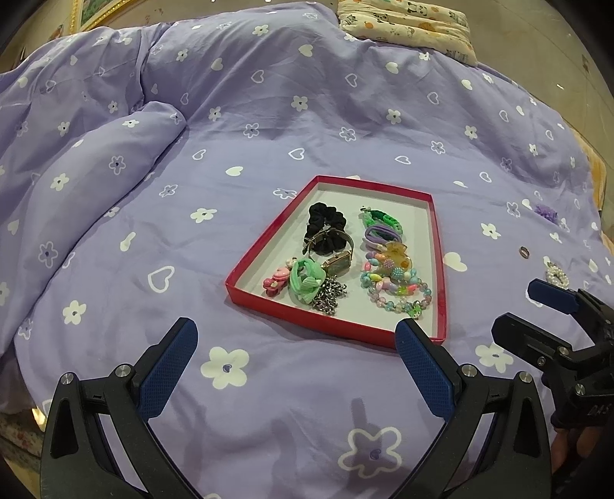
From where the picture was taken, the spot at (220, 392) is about 16.4cm away.
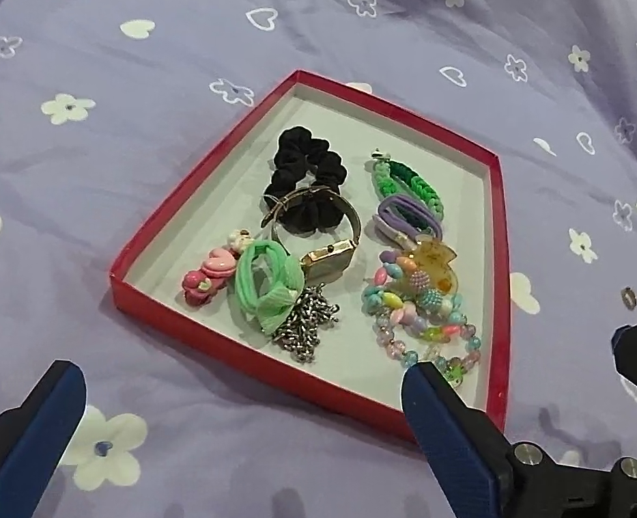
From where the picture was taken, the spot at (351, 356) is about 22.4cm away.
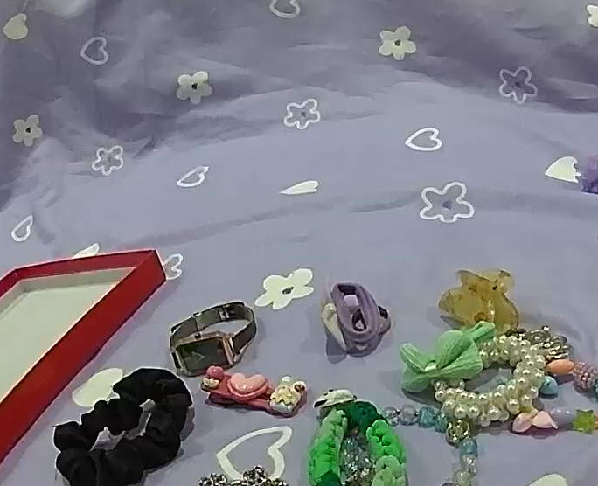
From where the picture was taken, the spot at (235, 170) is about 56.7cm away.
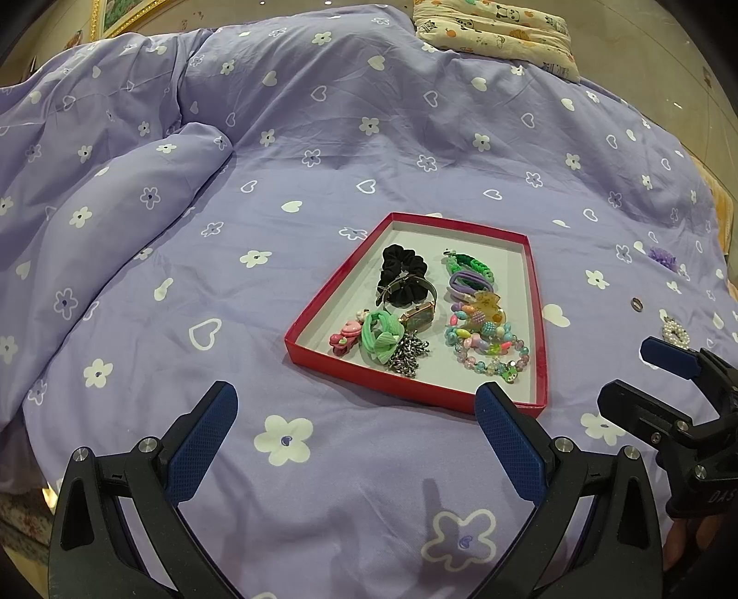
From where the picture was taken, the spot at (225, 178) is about 56.1cm away.
